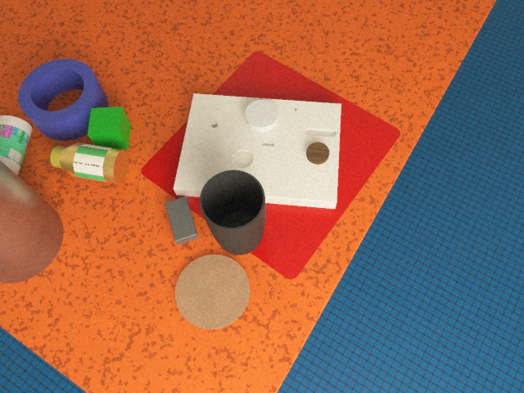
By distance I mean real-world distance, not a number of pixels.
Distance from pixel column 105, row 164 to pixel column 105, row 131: 5.4 centimeters
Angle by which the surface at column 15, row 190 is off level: 89°
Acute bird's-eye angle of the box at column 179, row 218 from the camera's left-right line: 72°
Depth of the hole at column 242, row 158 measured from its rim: 0.3 centimeters
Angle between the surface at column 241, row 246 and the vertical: 4°
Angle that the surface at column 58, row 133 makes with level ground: 90°
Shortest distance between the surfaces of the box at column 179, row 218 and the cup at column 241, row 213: 2.2 centimeters
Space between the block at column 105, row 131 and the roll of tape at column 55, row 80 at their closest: 0.4 centimeters
